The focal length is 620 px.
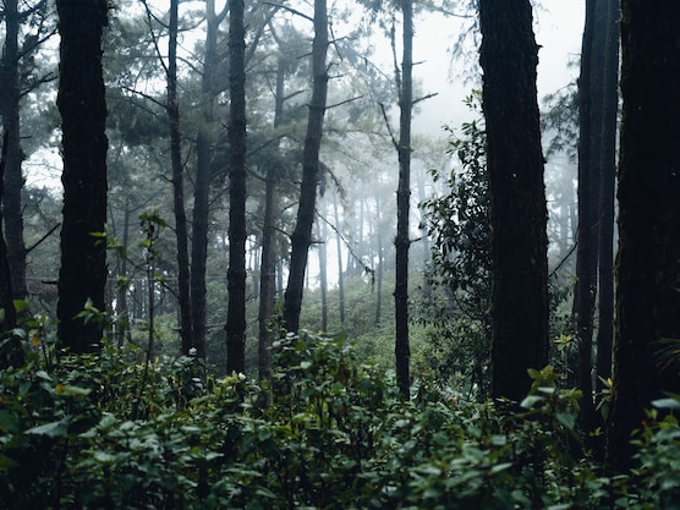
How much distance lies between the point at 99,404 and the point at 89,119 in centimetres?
259

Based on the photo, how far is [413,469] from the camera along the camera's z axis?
7.41 ft

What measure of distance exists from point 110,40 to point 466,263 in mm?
11770

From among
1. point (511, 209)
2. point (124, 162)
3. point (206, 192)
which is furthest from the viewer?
point (124, 162)

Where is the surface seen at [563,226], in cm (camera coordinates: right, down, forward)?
(1897, -239, 5265)

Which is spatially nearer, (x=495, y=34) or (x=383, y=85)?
(x=495, y=34)

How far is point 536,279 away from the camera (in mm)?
5174

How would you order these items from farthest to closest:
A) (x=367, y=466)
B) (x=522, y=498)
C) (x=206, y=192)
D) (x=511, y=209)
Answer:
(x=206, y=192) → (x=511, y=209) → (x=367, y=466) → (x=522, y=498)

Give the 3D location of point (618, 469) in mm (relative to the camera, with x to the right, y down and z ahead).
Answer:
(1636, 1259, 3645)

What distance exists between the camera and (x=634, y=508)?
7.84ft

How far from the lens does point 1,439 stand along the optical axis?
256cm

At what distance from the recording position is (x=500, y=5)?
17.5 feet

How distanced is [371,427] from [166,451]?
1.12 metres

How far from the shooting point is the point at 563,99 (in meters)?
15.1

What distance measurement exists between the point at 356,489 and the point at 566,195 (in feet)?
177

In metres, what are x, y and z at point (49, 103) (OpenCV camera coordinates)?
(-8.23, -4.30, 17.47)

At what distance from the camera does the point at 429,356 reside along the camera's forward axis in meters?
11.9

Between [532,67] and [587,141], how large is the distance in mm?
4752

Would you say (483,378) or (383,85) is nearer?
(483,378)

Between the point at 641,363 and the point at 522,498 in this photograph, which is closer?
the point at 522,498

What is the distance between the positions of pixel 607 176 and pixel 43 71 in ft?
68.3

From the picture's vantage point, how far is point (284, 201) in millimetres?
28188

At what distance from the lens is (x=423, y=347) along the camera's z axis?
79.5 ft
